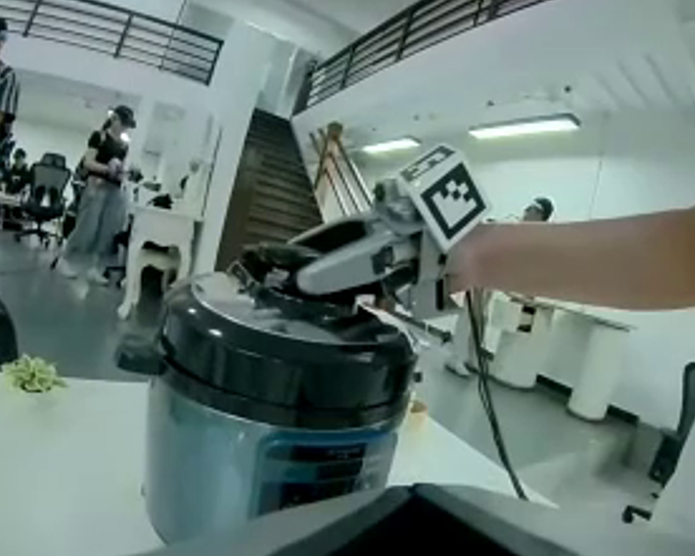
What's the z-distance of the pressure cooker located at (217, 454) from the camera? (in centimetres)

approx. 25.8 centimetres

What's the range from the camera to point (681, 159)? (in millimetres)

approx. 2304 millimetres

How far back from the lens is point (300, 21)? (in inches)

approx. 241.0 inches

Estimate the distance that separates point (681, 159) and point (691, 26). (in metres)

approx. 1.310 metres

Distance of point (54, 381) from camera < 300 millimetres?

no

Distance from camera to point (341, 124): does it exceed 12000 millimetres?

no

